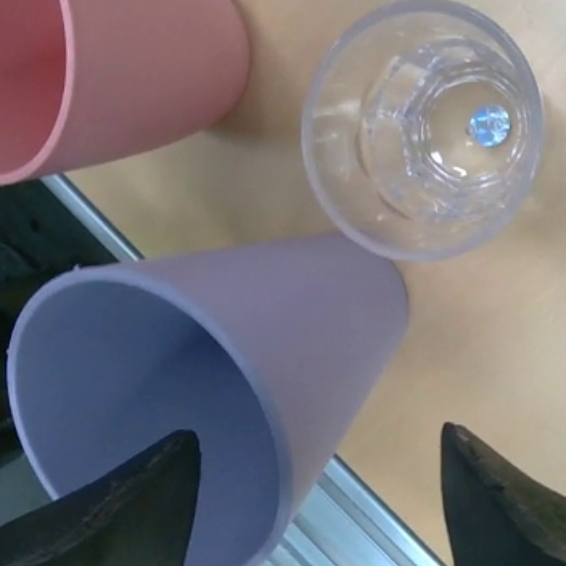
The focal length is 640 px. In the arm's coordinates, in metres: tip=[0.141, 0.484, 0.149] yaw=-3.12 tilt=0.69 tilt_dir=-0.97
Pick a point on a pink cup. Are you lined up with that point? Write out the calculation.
Pink cup: pixel (21, 73)
Where the gripper would land, going straight down: (455, 319)
Gap right in the picture ≈ -0.133 m
Gap up in the picture ≈ 0.093 m
Picture right, in the arm's axes = (cos(yaw), sin(yaw)) = (cos(-3.12), sin(-3.12)) = (-1.000, -0.022)
Picture up, in the arm's axes = (-sin(yaw), cos(yaw)) = (0.022, -1.000)
Move = gap right × picture right + gap up × picture up = -0.133 × (-1.000, -0.022) + 0.093 × (0.022, -1.000) = (0.135, -0.090) m
Target = tip + move = (0.141, 0.484) + (0.135, -0.090) = (0.276, 0.394) m
Distance to move = √(0.135² + (-0.090)²) = 0.162 m
Lined up (within 0.02 m)? 0.162 ≥ 0.02, so no
